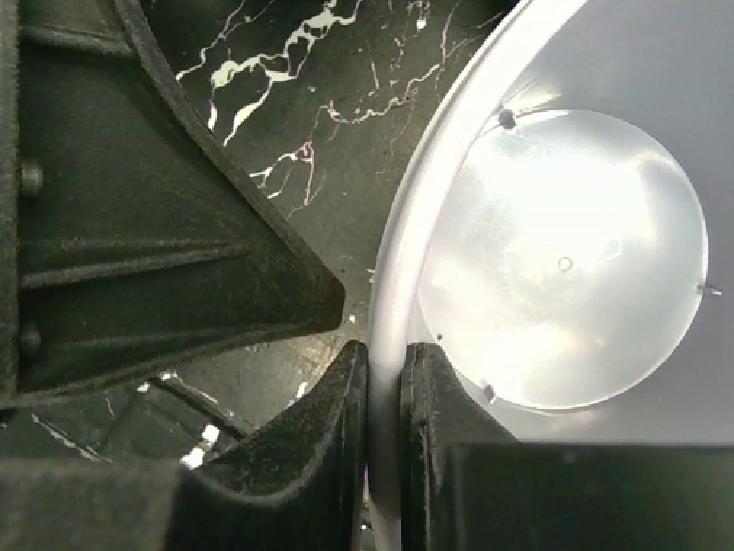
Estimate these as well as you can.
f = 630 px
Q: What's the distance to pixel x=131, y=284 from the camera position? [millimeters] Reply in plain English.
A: Pixel x=131, y=284 sits 131 mm from the camera.
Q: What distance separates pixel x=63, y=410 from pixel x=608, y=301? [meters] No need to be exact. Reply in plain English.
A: The vector from pixel x=63, y=410 to pixel x=608, y=301 has a length of 0.37 m.
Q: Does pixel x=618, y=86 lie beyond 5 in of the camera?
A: yes
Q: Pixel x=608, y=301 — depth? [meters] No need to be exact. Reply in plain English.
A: The camera sees pixel x=608, y=301 at a depth of 0.23 m.
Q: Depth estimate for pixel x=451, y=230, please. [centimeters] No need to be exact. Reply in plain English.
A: The camera sees pixel x=451, y=230 at a depth of 20 cm.
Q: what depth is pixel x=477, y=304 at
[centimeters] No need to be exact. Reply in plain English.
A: The estimated depth of pixel x=477, y=304 from the camera is 21 cm.
